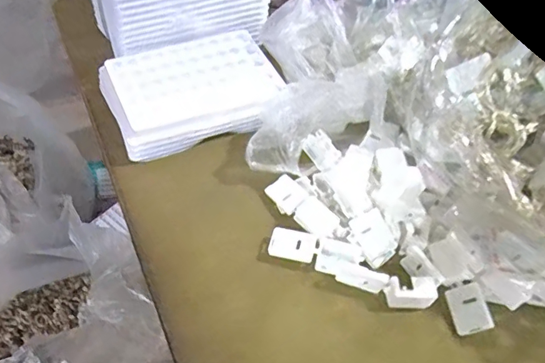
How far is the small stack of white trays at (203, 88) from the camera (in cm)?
37.0
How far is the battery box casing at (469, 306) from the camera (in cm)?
27.6
